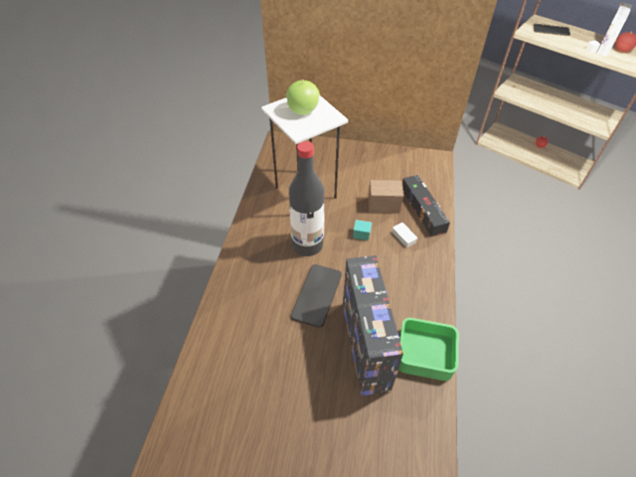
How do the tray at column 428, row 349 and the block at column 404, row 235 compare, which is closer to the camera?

the tray

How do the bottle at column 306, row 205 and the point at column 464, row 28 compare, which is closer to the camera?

the bottle at column 306, row 205

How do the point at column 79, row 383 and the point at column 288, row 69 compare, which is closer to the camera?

the point at column 288, row 69

